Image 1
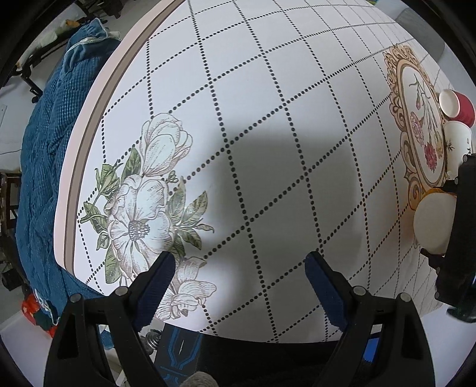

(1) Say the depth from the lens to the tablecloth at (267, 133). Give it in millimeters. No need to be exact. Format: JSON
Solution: {"estimate_mm": 176}
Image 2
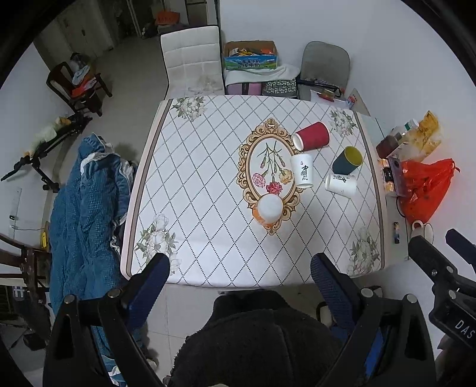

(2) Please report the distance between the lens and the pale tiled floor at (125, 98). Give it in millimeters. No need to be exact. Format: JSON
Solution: {"estimate_mm": 1716}
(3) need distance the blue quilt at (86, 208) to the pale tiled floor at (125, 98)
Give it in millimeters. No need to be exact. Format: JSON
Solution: {"estimate_mm": 1759}
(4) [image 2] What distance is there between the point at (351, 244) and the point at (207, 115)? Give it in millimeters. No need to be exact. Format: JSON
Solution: {"estimate_mm": 697}
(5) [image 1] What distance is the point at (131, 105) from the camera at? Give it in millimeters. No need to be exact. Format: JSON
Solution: {"estimate_mm": 170}
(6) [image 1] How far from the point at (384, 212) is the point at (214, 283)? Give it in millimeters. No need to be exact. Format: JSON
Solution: {"estimate_mm": 232}
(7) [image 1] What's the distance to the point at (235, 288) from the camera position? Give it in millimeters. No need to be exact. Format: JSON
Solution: {"estimate_mm": 185}
